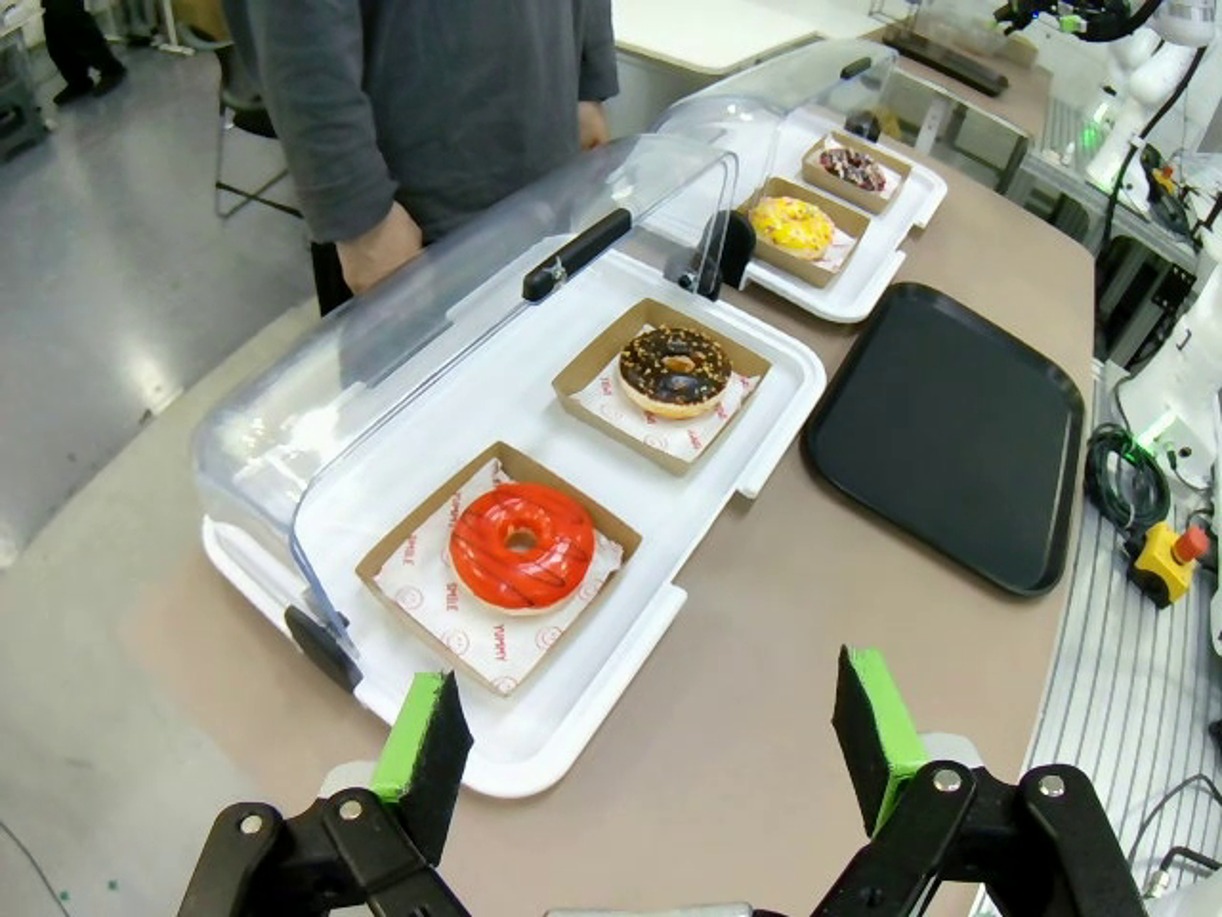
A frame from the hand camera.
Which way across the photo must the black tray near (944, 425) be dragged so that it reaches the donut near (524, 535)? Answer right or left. Left.
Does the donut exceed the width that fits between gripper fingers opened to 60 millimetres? Yes.
